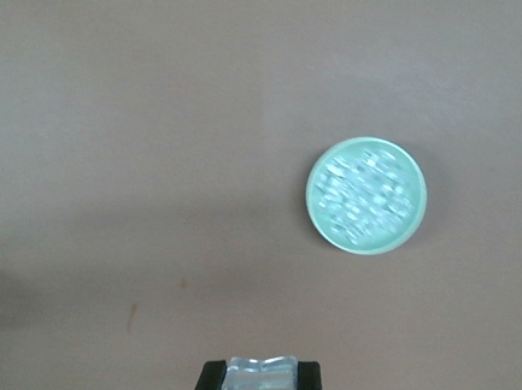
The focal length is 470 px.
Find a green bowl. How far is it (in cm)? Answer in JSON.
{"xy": [365, 191], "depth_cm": 55.7}
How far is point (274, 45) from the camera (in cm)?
56.3
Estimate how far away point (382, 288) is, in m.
0.604
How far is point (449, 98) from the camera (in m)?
0.561
